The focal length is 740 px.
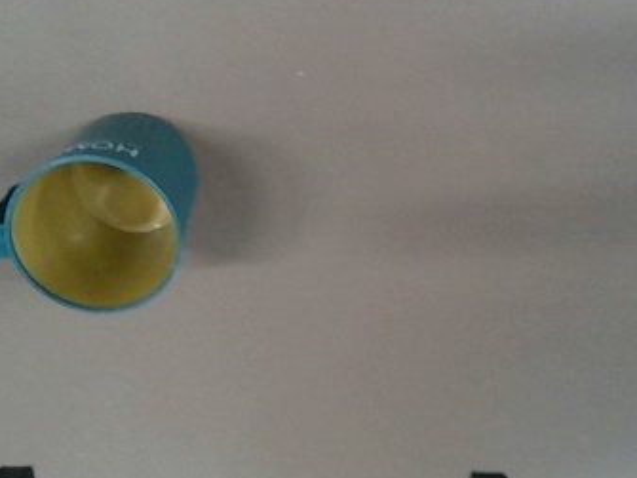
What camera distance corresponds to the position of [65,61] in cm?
40.6

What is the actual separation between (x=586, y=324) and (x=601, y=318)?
0.010 meters

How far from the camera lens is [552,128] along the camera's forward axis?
426mm

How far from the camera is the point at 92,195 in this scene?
0.437 m

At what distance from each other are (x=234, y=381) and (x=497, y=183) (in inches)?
8.41

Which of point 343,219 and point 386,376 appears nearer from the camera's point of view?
point 343,219

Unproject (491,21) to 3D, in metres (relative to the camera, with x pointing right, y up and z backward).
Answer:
(0.095, 0.119, -0.401)

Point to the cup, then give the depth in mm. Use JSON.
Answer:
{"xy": [97, 214], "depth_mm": 442}

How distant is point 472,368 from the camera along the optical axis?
0.492 meters

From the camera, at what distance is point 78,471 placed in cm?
52.1

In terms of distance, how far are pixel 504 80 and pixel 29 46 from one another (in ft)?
0.875

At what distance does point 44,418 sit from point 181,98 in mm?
246

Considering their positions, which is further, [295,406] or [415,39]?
[295,406]

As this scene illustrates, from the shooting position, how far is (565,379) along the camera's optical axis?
0.497 metres

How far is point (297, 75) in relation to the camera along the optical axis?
411 mm

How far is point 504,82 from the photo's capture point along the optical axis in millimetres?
415

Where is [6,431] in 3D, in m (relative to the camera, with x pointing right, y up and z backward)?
(-0.216, -0.133, -0.507)

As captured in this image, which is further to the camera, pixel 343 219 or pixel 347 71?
pixel 343 219
